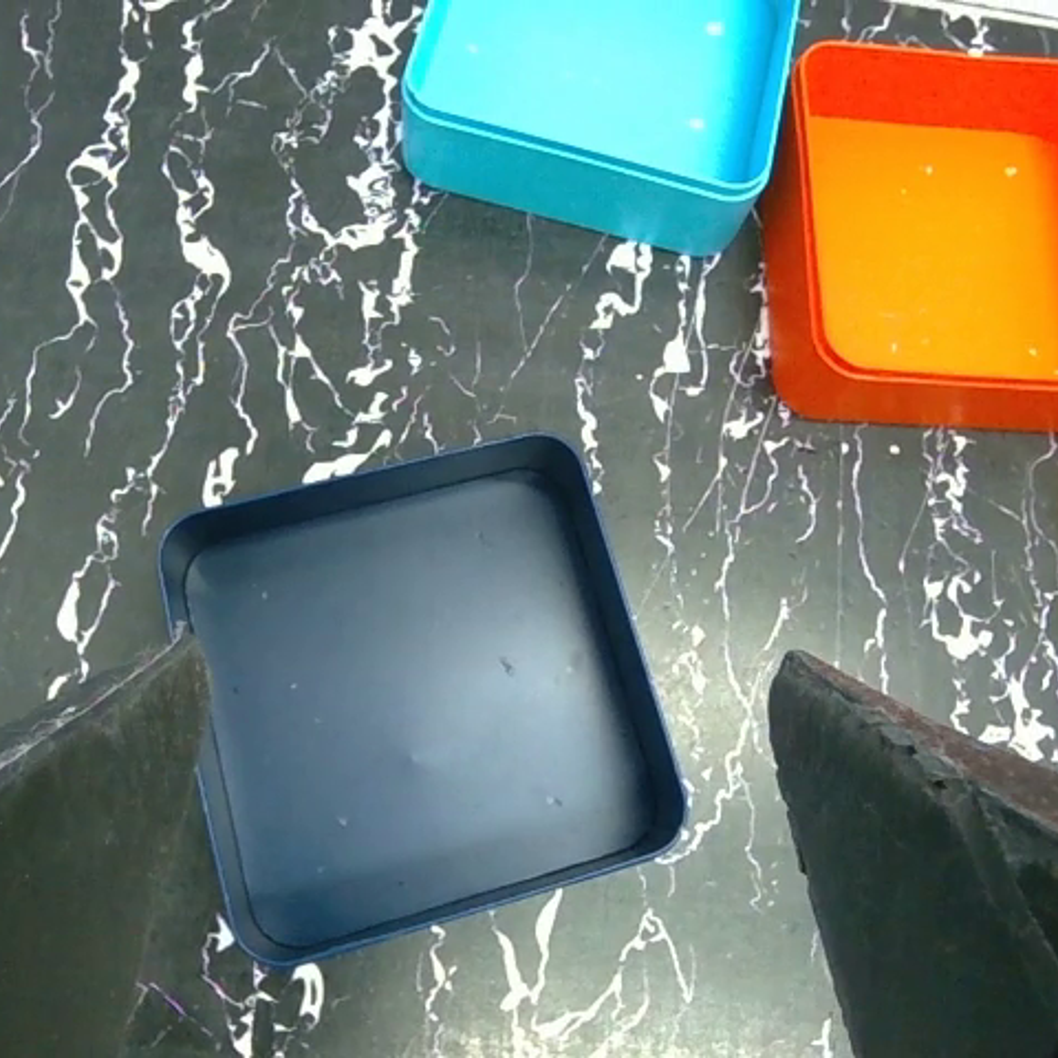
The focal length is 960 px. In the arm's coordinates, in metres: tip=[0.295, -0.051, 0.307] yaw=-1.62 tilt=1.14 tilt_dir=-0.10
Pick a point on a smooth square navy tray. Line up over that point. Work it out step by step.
Smooth square navy tray: pixel (395, 750)
Where the gripper would land: (423, 746)
Error right in the picture ≈ -0.012 m
Error up in the picture ≈ -0.002 m
Picture right, in the arm's axes = (cos(yaw), sin(yaw)) = (cos(-1.62), sin(-1.62)) = (-0.049, -0.999)
Picture up, in the arm's axes = (-sin(yaw), cos(yaw)) = (0.999, -0.049)
Move = error right * picture right + error up * picture up = -0.012 * (-0.049, -0.999) + (-0.002) * (0.999, -0.049) = (-0.001, 0.012) m
Target = tip + move = (0.295, -0.051) + (-0.001, 0.012) = (0.294, -0.039) m
Distance to move = sqrt((-0.001)^2 + 0.012^2) = 0.012 m
Lined up already (within 0.02 m)? 0.012 < 0.02, so yes
